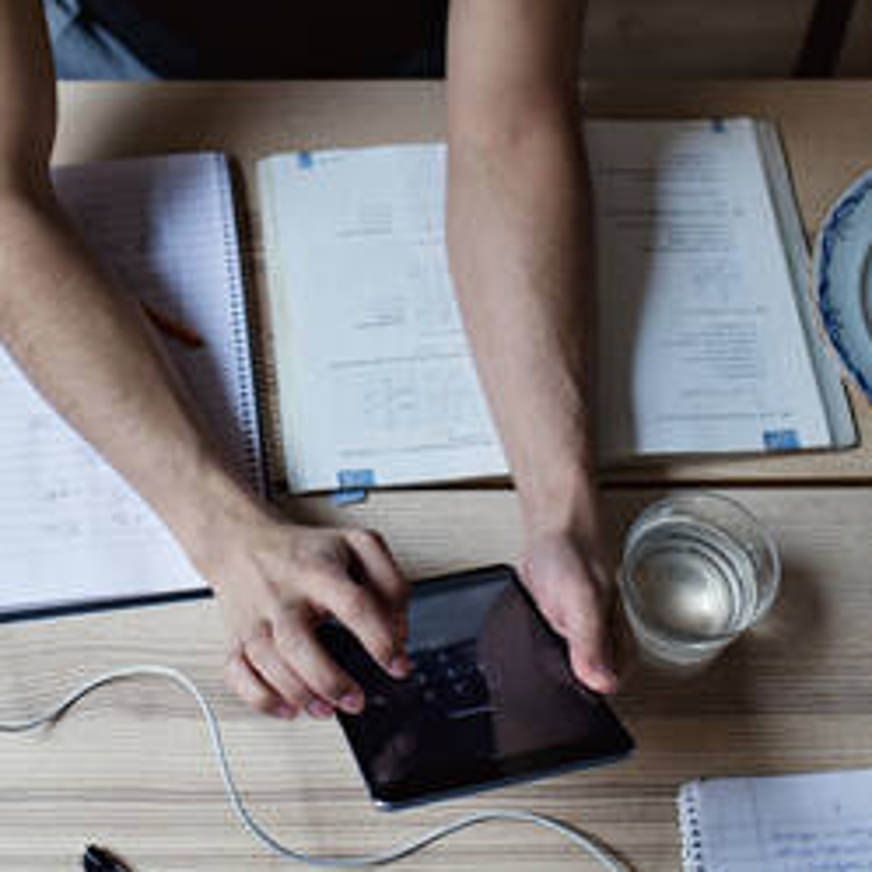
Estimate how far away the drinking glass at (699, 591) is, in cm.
83.9
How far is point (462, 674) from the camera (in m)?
0.784
